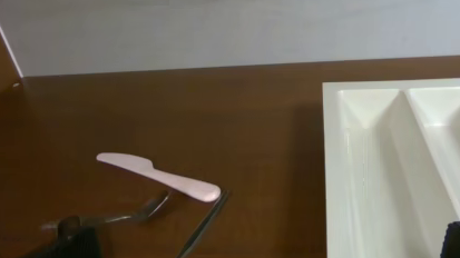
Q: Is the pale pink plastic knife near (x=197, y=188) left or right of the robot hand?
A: Left
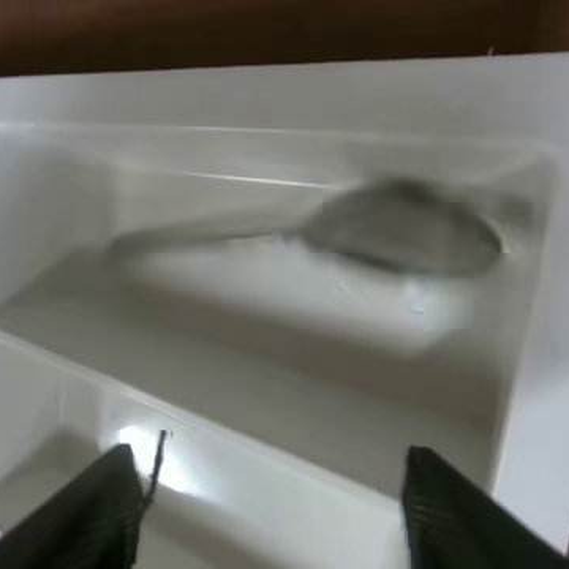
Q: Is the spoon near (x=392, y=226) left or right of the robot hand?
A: Right
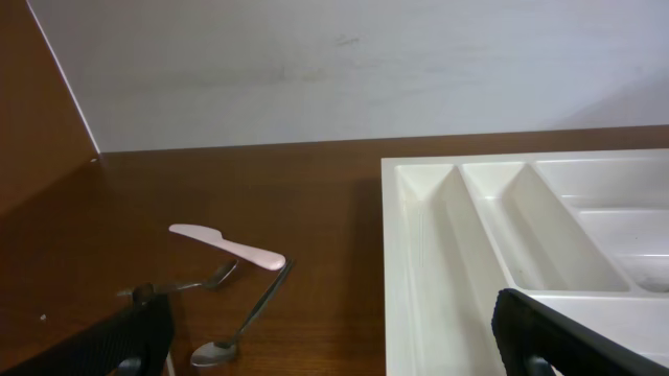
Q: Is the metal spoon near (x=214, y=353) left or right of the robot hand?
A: Left
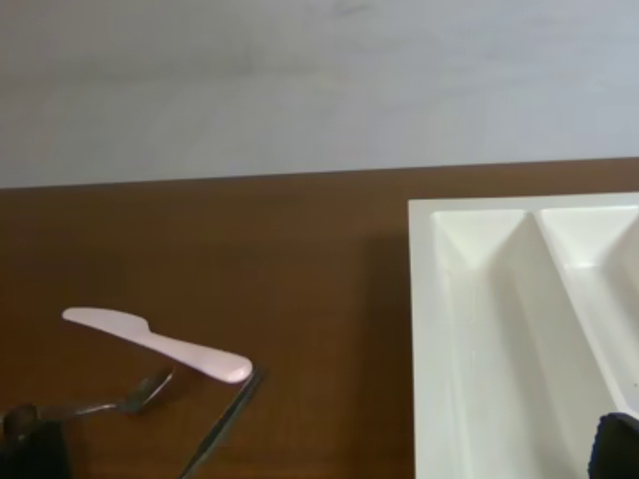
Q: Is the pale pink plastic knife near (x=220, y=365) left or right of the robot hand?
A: Left
